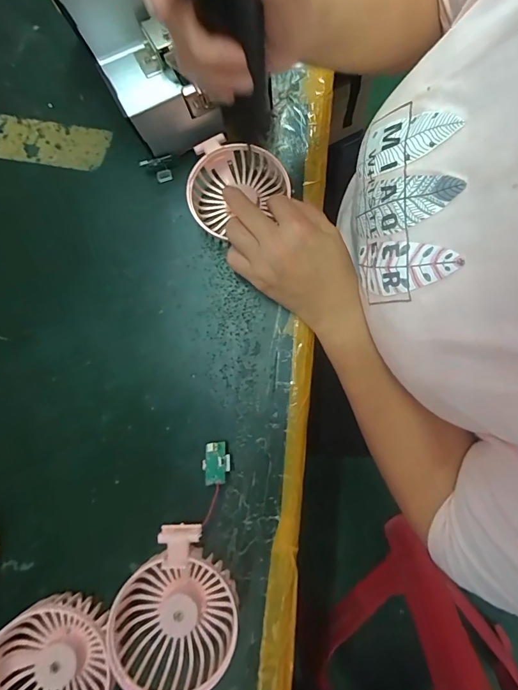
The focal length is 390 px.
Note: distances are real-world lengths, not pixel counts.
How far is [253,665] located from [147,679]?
0.249 feet

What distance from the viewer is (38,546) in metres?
0.367

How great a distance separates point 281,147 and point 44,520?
0.383 meters

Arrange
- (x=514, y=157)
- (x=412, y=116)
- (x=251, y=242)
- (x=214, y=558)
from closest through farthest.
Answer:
(x=514, y=157) → (x=412, y=116) → (x=251, y=242) → (x=214, y=558)

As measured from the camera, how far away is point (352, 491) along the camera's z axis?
89.3 cm

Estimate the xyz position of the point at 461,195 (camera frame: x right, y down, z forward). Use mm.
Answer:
(126, -94, 214)

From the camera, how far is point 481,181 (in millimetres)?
203

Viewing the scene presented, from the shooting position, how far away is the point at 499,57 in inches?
7.07

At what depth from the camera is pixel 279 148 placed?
0.356 meters

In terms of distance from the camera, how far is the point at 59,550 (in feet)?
1.202

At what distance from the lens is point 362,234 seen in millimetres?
291

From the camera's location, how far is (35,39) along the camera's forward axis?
37.3 cm

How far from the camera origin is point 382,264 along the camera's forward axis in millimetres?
264

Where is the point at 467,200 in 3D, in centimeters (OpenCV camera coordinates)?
(12.8, -9.0, 21.1)

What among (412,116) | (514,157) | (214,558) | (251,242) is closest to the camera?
(514,157)

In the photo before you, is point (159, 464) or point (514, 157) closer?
point (514, 157)

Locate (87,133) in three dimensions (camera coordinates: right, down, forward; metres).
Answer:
(-0.165, -0.211, 0.369)

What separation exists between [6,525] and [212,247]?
27.7 centimetres

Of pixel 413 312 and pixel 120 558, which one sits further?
pixel 120 558

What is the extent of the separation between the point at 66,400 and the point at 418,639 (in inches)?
37.89

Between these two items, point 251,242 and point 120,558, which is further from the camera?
point 120,558

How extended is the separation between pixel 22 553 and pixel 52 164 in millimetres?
332

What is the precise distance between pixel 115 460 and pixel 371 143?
0.331 metres
